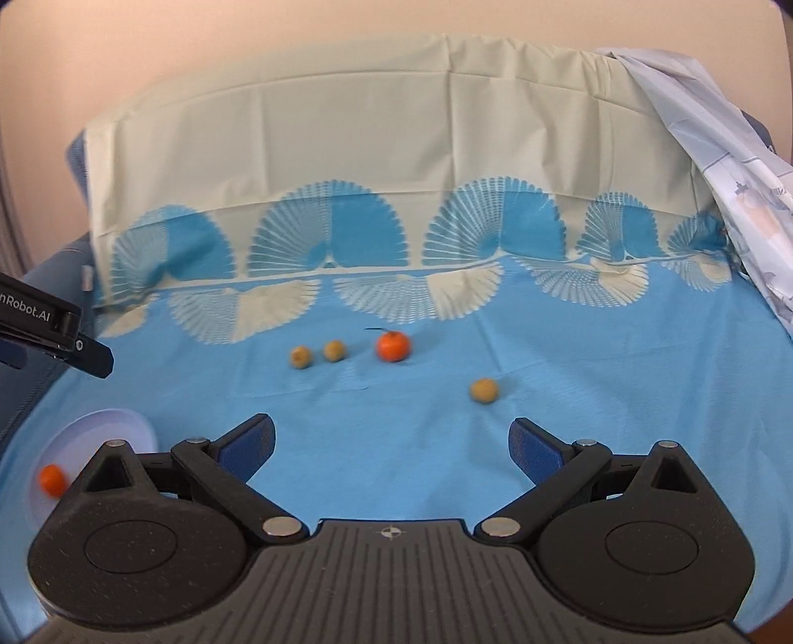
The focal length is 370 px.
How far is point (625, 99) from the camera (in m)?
0.53
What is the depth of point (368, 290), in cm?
56.0
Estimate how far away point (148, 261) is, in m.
0.54
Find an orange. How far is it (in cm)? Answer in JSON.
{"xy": [392, 347], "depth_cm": 42.3}
